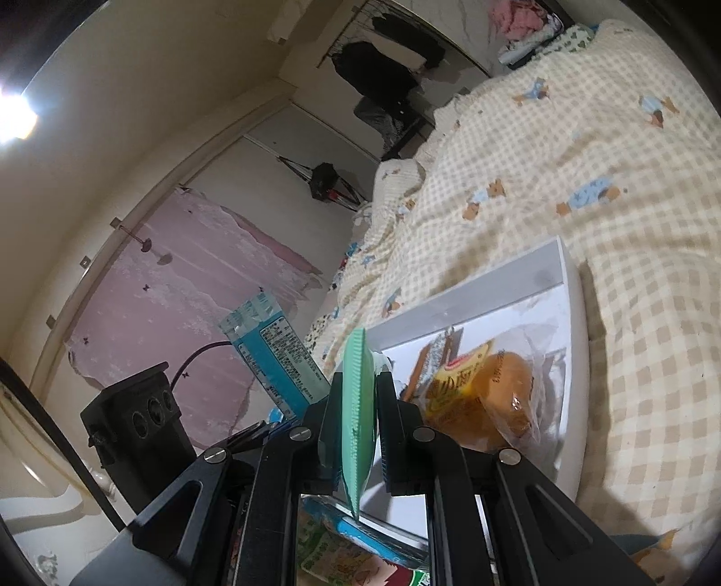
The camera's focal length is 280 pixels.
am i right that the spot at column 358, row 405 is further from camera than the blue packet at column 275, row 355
Nope.
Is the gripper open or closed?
The gripper is closed around an object.
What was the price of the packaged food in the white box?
The photo cannot tell.
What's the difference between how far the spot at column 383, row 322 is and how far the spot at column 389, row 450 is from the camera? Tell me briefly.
Around 0.242 metres, I think.
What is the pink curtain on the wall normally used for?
It is normally used to cover a window and to provide privacy or block light.
